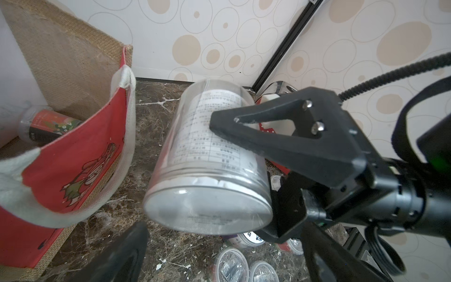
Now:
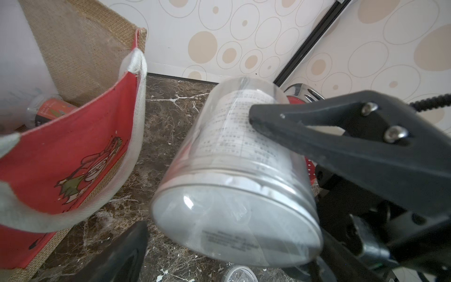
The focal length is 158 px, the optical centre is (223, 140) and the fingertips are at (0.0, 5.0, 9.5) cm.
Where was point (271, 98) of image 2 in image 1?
[240, 98]
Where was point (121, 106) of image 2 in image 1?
[114, 116]
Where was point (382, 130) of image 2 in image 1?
[311, 124]
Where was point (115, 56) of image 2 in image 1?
[104, 69]
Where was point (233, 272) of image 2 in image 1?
[223, 254]
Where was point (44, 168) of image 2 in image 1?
[53, 175]
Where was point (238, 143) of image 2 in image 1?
[207, 145]
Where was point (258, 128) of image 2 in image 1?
[216, 132]
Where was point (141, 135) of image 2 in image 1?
[133, 140]
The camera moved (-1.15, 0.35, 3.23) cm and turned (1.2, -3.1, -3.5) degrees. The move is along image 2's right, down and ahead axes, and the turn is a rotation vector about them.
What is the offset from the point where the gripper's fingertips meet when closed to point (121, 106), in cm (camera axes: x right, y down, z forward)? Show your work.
In image 1: (114, 116)
Lens distortion: small
With the camera's turn undone = (114, 116) rotated by (-1.2, 3.1, 3.5) degrees = (128, 114)
Parallax in y = 114 - 106 = 8 px, too small to triangulate
Depth by eye ≈ 17.9 cm
Right of the camera ≈ -11.6 cm
Down from the camera ≈ -3.7 cm
Offset = (right, down, depth) - fingertips = (-11.6, -3.7, 17.9) - (0.0, 5.0, 9.5) = (-11.6, -8.7, 8.4) cm
Between the fingers? no
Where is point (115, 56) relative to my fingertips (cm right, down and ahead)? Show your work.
In image 1: (104, 69)
Lens distortion: small
With the camera's turn undone = (104, 69) rotated by (-1.2, 3.1, 3.5) degrees = (122, 69)
Parallax in y = 69 - 56 = 13 px
Pixels from centre = 69 - 140 = -71 px
Depth = (focal length × move down - pixels from centre × move ahead) / parallax = (158 × 0.35 - (-71) × 3.23) / 13 = (55.3 - (-229.33)) / 13 = 284.63 / 13 = 21.9 cm
Right of the camera ≈ -15.0 cm
Down from the camera ≈ -11.1 cm
Offset = (right, down, depth) - fingertips = (-15.0, -11.1, 21.9) - (0.0, 5.0, 9.5) = (-15.0, -16.1, 12.4) cm
Between the fingers? no
